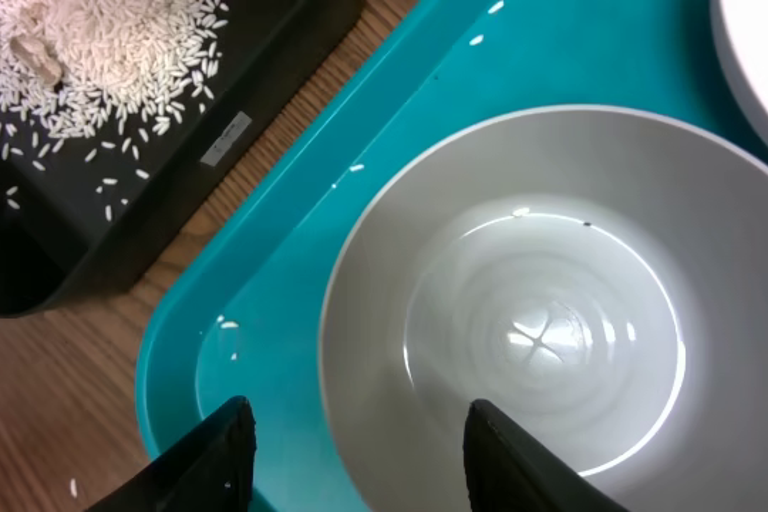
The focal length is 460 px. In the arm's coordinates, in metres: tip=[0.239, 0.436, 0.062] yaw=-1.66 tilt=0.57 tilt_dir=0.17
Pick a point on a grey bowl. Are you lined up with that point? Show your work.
Grey bowl: at (575, 278)
Spot straight below the gripper: (380, 389)
Offset right in the image ≈ 0.062 m
Offset up in the image ≈ 0.034 m
Image right, in the arm's axes = (cos(yaw), sin(yaw)) = (cos(-1.66), sin(-1.66)) = (-0.089, -0.996)
Image up, in the arm's axes = (-sin(yaw), cos(yaw)) = (0.996, -0.089)
Move = offset right × image right + offset up × image up = 0.062 × (-0.089, -0.996) + 0.034 × (0.996, -0.089) = (0.028, -0.065) m
Target = tip + move = (0.239, 0.436) + (0.028, -0.065) = (0.267, 0.371) m
Length of the move = √(0.028² + (-0.065)²) = 0.071 m
Lined up (within 0.02 m)? 0.071 ≥ 0.02, so no
